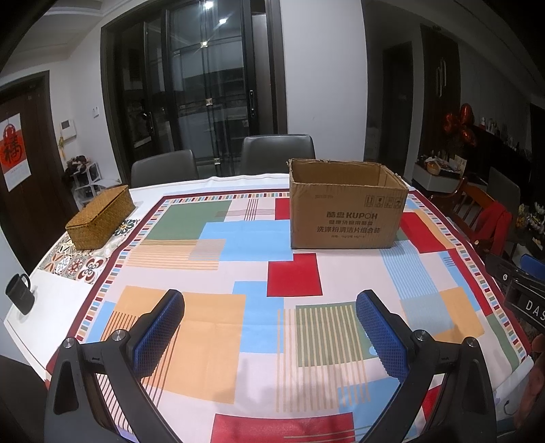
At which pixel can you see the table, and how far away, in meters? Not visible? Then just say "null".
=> [211, 327], 0.298 meters
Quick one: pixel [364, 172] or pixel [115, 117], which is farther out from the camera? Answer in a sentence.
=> For pixel [115, 117] versus pixel [364, 172], the deeper object is pixel [115, 117].
